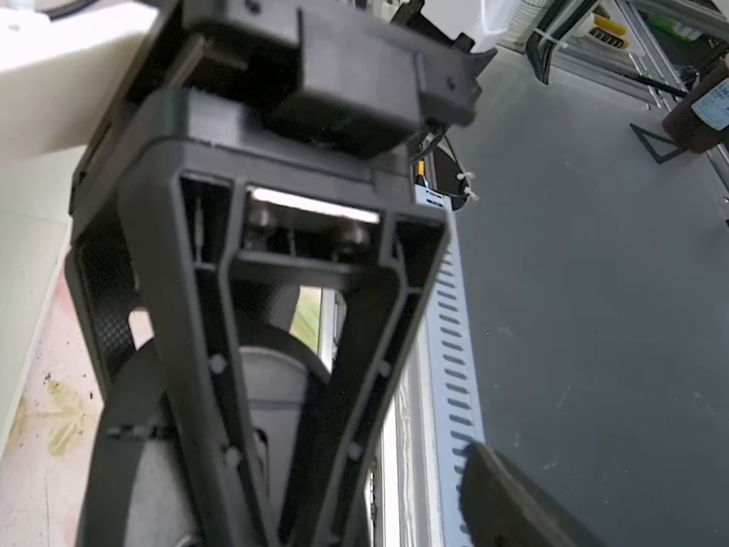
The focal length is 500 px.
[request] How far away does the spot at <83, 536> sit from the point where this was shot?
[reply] Maybe 3.2 inches.
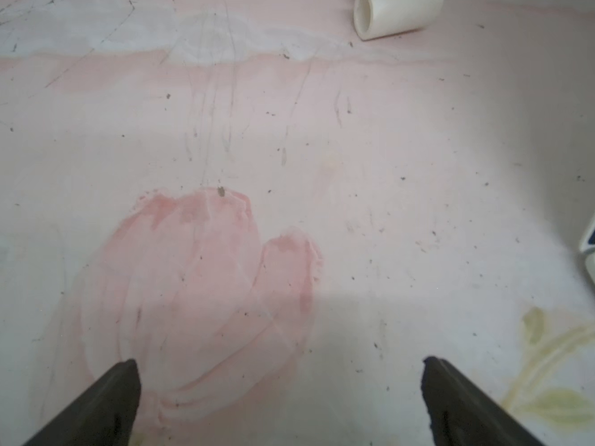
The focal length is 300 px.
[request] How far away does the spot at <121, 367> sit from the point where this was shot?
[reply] Maybe 3.5 inches.
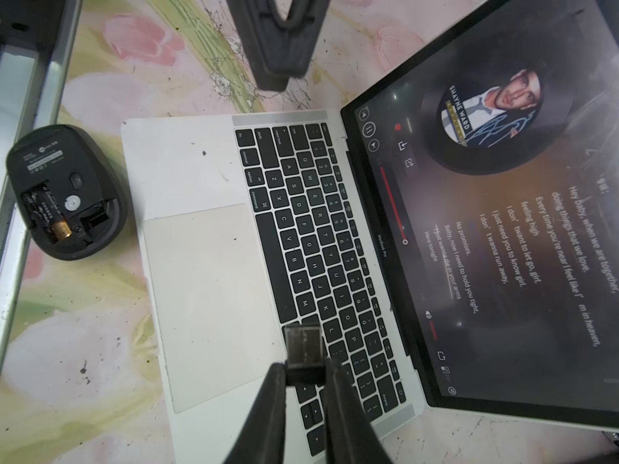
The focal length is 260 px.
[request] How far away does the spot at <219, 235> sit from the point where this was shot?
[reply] Maybe 9.0 inches.
